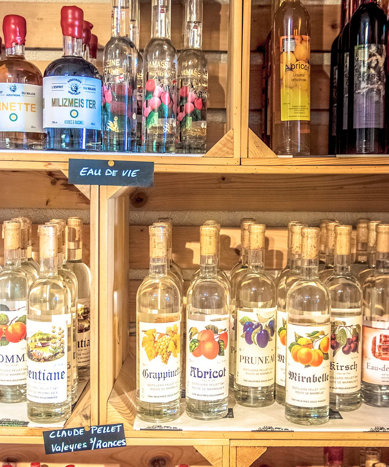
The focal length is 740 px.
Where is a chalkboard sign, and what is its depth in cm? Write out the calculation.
Pixel: (111, 172)
Endpoints: (69, 171), (153, 174)
Size in the image = sqrt((153 - 69)^2 + (174 - 171)^2) = 84 px
True size ≈ 12.5 cm
Distance = focal length * true size / size in the image = 740 * 12.5 / 84 = 110.1 cm
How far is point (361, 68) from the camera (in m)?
1.117
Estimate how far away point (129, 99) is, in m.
1.161
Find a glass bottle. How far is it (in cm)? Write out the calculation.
Pixel: (48, 338)
Endpoints: (48, 226), (48, 422)
Size in the image = 422 - 226 = 196 px
True size ≈ 29.7 cm
Distance = focal length * true size / size in the image = 740 * 29.7 / 196 = 112.1 cm
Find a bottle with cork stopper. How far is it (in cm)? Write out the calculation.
Pixel: (307, 339)
Endpoints: (305, 424), (310, 227)
Size in the image = sqrt((310 - 305)^2 + (424 - 227)^2) = 197 px
True size ≈ 29.9 cm
Distance = focal length * true size / size in the image = 740 * 29.9 / 197 = 112.3 cm
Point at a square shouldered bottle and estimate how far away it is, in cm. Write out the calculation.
Pixel: (72, 93)
Endpoints: (70, 7), (74, 150)
Size in the image = sqrt((74 - 70)^2 + (150 - 7)^2) = 143 px
True size ≈ 21.6 cm
Distance = focal length * true size / size in the image = 740 * 21.6 / 143 = 111.8 cm
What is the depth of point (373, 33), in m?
1.118
